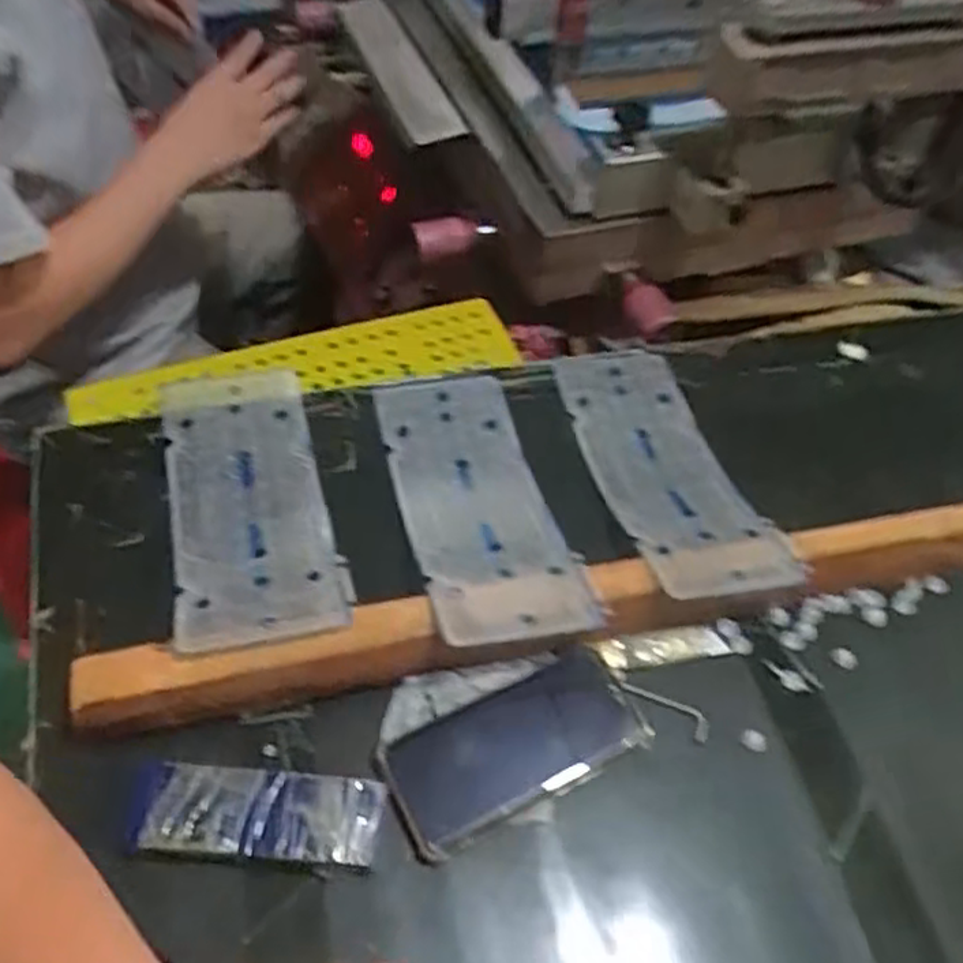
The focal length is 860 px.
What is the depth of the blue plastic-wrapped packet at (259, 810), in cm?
50.3
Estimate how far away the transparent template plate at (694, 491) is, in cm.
69.2
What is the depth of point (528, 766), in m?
0.536
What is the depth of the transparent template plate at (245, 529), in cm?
63.9
